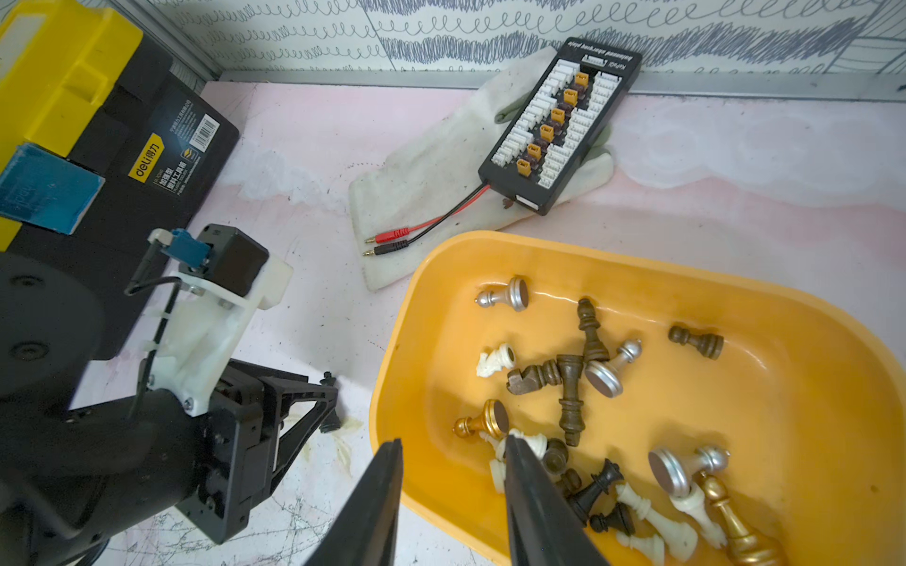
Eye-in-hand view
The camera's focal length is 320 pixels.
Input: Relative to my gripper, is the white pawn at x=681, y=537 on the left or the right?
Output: right
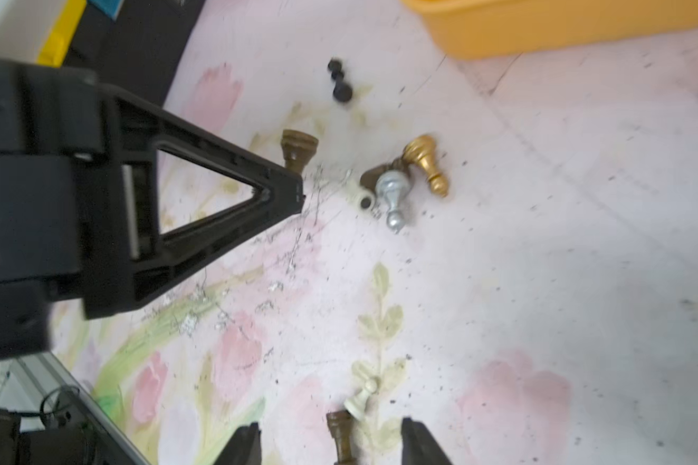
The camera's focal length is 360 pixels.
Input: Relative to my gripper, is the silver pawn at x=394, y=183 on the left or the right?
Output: right
